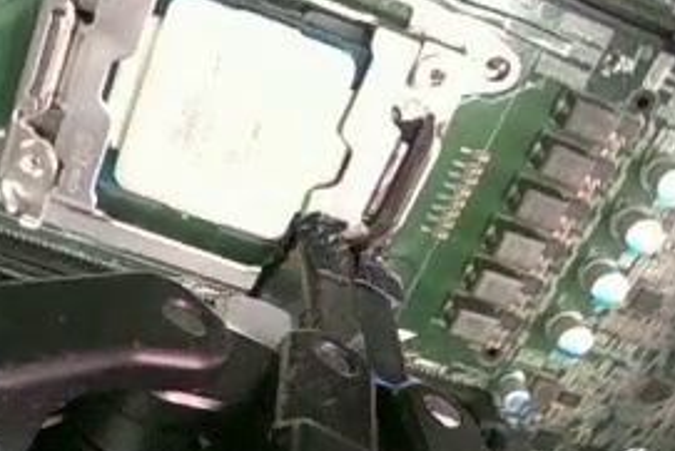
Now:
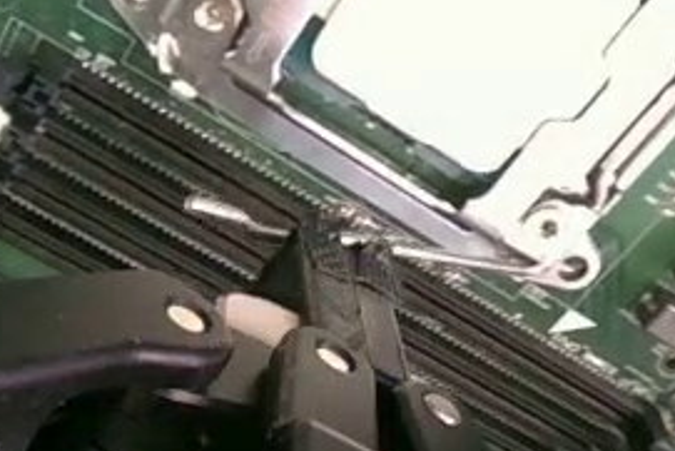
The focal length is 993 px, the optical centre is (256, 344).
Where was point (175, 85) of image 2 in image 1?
[23, 219]
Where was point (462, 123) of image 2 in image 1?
[248, 204]
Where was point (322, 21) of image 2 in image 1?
[116, 151]
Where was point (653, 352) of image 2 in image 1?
[471, 348]
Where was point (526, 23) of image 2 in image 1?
[271, 122]
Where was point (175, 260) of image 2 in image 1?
hidden
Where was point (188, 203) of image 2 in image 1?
hidden
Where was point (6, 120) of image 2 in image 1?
out of view
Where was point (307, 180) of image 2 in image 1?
[149, 268]
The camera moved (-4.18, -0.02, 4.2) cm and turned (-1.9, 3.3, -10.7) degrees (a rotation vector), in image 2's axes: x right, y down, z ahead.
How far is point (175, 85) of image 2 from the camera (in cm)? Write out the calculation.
In image 1: (23, 219)
Lens distortion: small
Corrected for the turn = (23, 219) rotated by (1.9, -3.3, 10.7) degrees = (-8, 136)
Parallax in x = -8 - 175 = -183 px
Pixels from centre = -8 - 256 = -264 px
Depth = (focal length × move right - pixels from centre × move ahead) / parallax = (993 × (-4.18) - (-264) × 4.2) / (-183) = (-4150.74 - (-1108.8)) / (-183) = -3041.94 / (-183) = 16.6 cm
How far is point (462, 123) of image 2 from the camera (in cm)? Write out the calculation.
In image 1: (248, 204)
Lens distortion: small
Corrected for the turn = (248, 204) rotated by (1.9, -3.3, 10.7) degrees = (220, 166)
Parallax in x = 220 - 462 = -242 px
Pixels from centre = 220 - 256 = -36 px
Depth = (focal length × move right - pixels from centre × move ahead) / parallax = (993 × (-4.18) - (-36) × 4.2) / (-242) = (-4150.74 - (-151.2)) / (-242) = -3999.54 / (-242) = 16.5 cm
